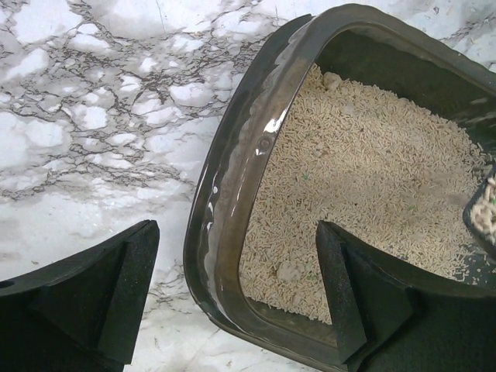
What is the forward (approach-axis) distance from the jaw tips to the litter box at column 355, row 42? 13.0 cm
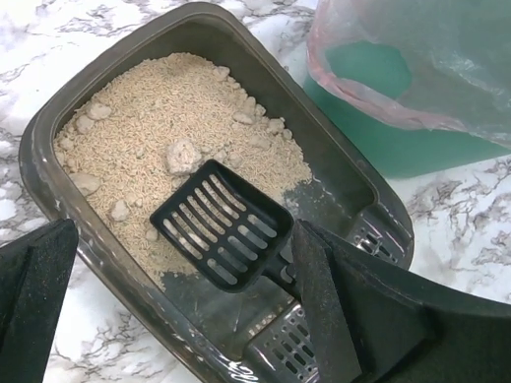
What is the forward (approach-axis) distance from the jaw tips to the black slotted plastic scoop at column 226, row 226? 13.6 cm
